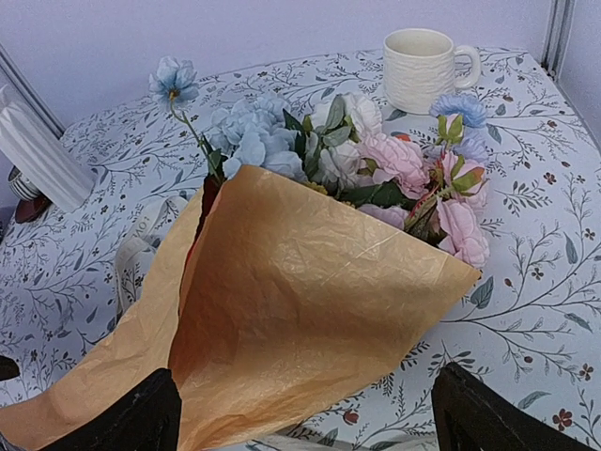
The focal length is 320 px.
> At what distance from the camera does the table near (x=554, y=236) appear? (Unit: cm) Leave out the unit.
24.7
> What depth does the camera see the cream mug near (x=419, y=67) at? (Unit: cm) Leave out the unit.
32.0
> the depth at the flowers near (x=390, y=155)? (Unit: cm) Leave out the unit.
25.2
